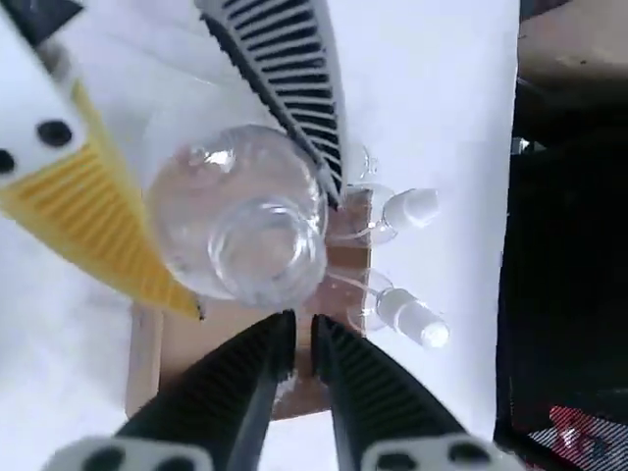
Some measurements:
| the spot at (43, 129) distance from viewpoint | 7.4cm |
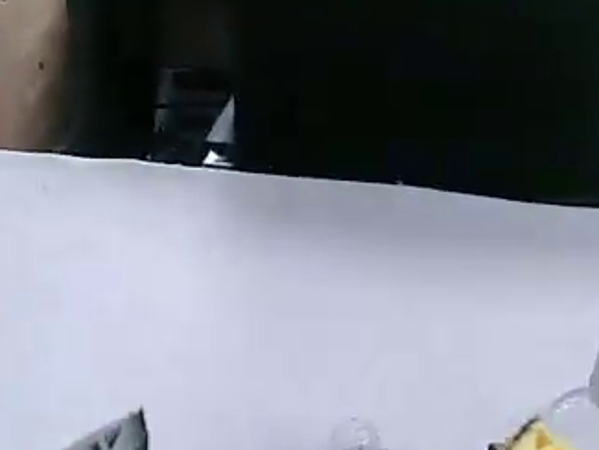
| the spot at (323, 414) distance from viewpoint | 31.6cm |
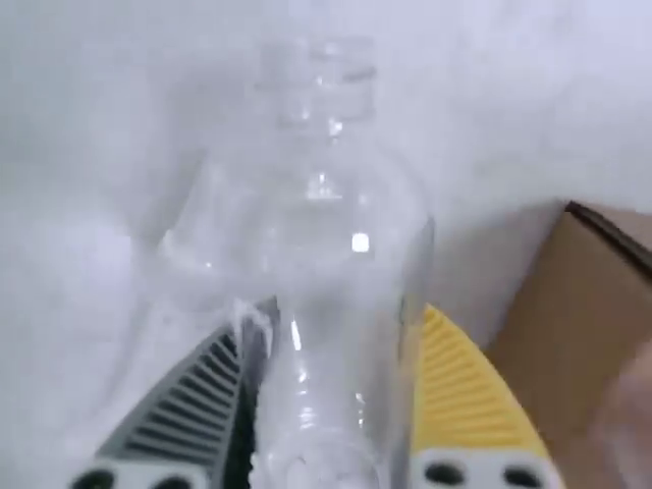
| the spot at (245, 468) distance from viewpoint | 9.7cm |
